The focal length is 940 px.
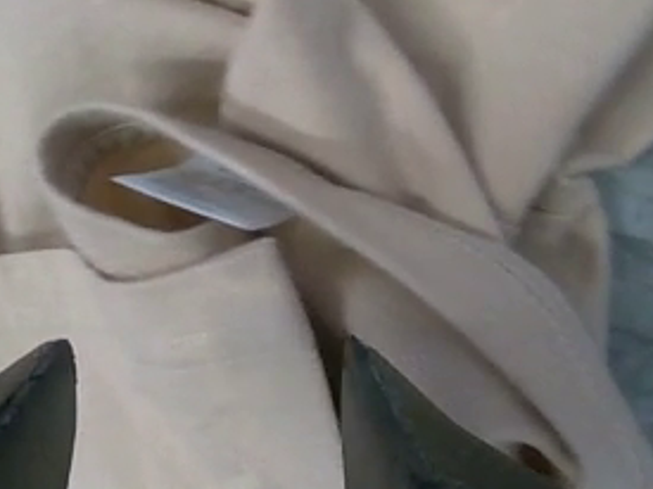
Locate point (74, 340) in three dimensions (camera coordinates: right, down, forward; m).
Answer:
(-0.064, 0.024, 0.231)

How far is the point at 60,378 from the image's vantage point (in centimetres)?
13.2

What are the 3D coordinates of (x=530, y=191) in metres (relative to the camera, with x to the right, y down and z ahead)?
(0.043, -0.011, 0.203)

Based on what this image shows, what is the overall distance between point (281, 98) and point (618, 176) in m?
0.07

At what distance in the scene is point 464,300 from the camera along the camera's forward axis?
173mm

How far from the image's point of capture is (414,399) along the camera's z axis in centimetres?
11.7

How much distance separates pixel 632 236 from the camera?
0.20 metres

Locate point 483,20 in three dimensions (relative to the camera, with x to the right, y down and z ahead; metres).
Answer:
(0.032, -0.046, 0.196)

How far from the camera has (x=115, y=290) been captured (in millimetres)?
201

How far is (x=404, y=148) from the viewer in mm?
195

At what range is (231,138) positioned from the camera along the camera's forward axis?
0.19 meters

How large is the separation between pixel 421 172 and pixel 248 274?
4.1cm

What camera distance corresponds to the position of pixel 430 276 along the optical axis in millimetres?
173

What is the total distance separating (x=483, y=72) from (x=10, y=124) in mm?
117

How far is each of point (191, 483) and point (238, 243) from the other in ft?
0.20

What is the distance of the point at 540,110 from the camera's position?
0.650ft

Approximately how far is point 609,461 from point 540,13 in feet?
0.29
